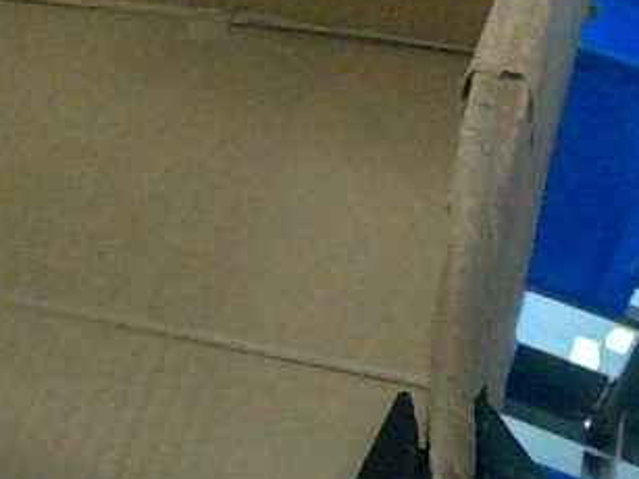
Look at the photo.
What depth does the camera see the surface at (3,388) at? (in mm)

Roughly 280 mm.

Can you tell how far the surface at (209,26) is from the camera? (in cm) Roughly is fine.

Around 35 cm.

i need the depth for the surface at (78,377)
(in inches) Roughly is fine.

Looks like 11 in.

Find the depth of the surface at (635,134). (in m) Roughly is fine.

Close to 0.53 m.

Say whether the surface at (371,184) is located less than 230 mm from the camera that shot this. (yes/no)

No.

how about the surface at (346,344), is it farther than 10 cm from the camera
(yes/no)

Yes.

